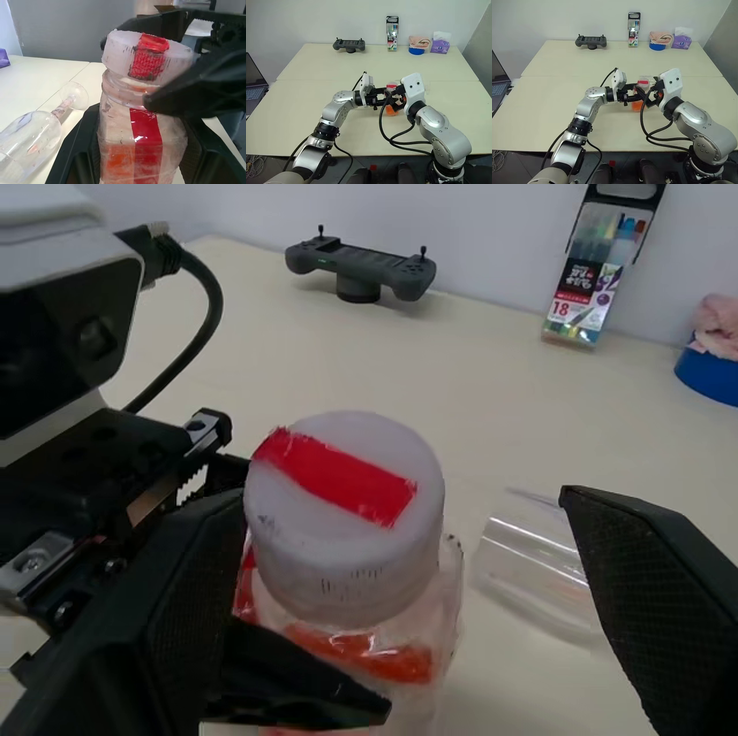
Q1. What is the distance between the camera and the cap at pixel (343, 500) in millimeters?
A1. 90

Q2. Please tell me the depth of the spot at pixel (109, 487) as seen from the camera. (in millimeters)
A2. 115

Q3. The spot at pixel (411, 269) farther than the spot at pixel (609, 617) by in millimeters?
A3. 506

